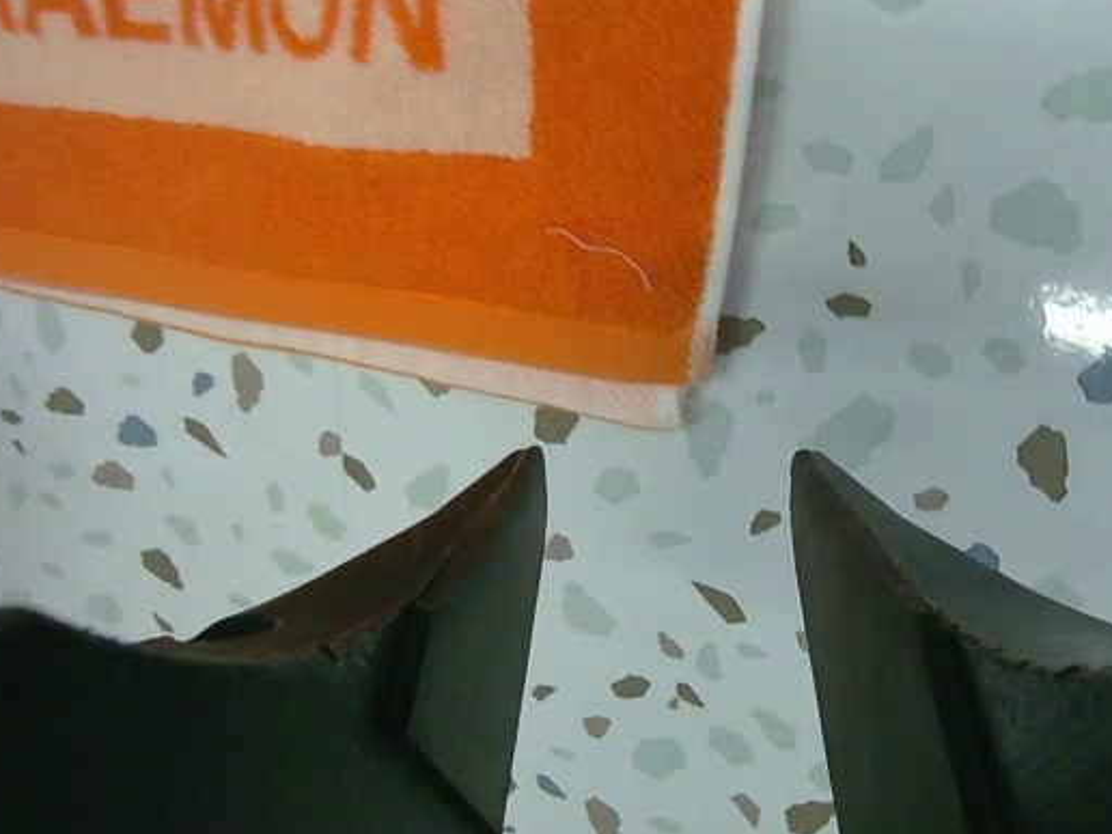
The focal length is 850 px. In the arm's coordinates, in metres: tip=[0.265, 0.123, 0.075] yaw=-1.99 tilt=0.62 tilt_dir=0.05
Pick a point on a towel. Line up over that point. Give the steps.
Towel: pixel (395, 106)
Spot straight below the gripper: (756, 353)
Offset right in the image ≈ -0.089 m
Offset up in the image ≈ 0.059 m
Image right, in the arm's axes = (cos(yaw), sin(yaw)) = (cos(-1.99), sin(-1.99)) = (-0.407, -0.913)
Image up, in the arm's axes = (-sin(yaw), cos(yaw)) = (0.913, -0.407)
Move = offset right × image right + offset up × image up = -0.089 × (-0.407, -0.913) + 0.059 × (0.913, -0.407) = (0.090, 0.057) m
New position = tip + move = (0.265, 0.123) + (0.090, 0.057) = (0.355, 0.180) m
Distance to move = √(0.090² + 0.057²) = 0.107 m
Already lined up (within 0.02 m)? 0.107 ≥ 0.02, so no
